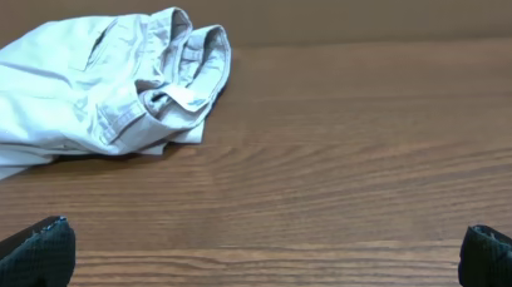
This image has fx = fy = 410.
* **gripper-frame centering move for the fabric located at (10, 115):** 23 centimetres left and 10 centimetres down.
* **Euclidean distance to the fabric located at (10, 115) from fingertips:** 36 centimetres.
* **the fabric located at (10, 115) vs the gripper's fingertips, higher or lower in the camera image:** Higher.
